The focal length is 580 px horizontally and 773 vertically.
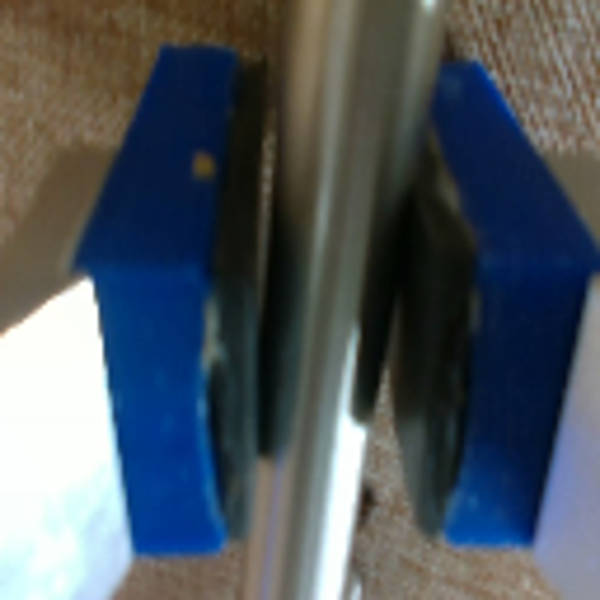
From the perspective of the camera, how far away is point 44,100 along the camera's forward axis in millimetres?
251

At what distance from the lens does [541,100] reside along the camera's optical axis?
0.20 metres

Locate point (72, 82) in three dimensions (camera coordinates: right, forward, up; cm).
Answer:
(-9.7, 24.8, 6.9)

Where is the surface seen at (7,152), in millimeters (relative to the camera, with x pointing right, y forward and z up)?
(-132, 262, 49)

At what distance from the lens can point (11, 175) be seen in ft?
0.88

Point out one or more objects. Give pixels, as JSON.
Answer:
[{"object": "silver drawer handle", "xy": [335, 302]}]

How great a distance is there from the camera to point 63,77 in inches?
9.72

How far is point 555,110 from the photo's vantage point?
199mm

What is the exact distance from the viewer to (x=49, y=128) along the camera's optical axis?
0.838 feet

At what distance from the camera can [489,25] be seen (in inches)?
7.59

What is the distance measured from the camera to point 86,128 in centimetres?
25.4
